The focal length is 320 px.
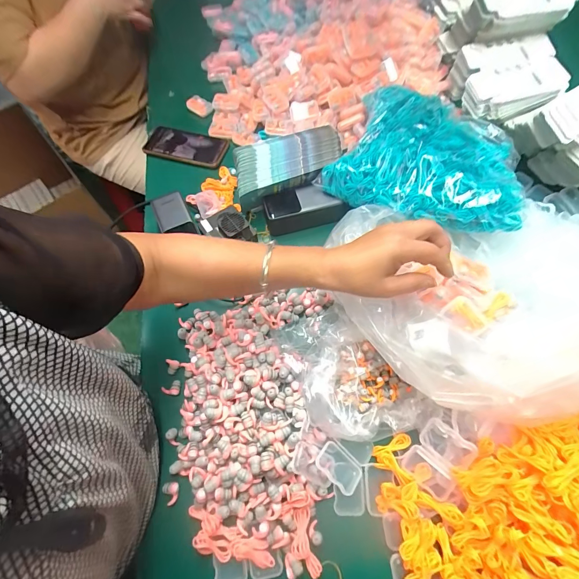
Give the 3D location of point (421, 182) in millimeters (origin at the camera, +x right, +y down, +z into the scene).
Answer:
(190, -155, 462)

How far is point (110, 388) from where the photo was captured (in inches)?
11.79

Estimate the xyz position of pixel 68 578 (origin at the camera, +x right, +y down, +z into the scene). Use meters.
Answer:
(-0.163, 0.213, 0.236)

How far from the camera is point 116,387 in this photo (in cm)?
30.7

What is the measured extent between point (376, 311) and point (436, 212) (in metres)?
0.206

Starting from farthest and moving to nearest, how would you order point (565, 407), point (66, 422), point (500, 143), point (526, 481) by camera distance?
point (500, 143), point (526, 481), point (565, 407), point (66, 422)

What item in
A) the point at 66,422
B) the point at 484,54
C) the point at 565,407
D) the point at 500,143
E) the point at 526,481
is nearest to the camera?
the point at 66,422

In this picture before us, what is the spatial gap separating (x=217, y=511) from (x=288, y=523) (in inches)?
3.31

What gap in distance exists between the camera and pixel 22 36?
0.641 m

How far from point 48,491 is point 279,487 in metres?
0.244

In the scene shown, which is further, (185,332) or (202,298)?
(185,332)

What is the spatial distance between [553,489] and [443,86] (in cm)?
71.2

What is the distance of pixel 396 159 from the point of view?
18.89 inches

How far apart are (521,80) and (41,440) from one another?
84.1 centimetres

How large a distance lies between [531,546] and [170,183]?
81.2cm

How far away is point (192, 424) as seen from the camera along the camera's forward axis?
1.382ft

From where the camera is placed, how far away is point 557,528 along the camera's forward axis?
302mm

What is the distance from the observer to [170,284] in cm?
32.6

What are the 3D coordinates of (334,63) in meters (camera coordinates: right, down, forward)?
(0.087, -0.438, 0.619)

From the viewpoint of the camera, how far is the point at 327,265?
0.316 meters

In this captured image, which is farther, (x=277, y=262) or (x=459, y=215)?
(x=459, y=215)

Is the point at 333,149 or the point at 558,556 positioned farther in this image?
the point at 333,149

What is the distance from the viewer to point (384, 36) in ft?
2.072
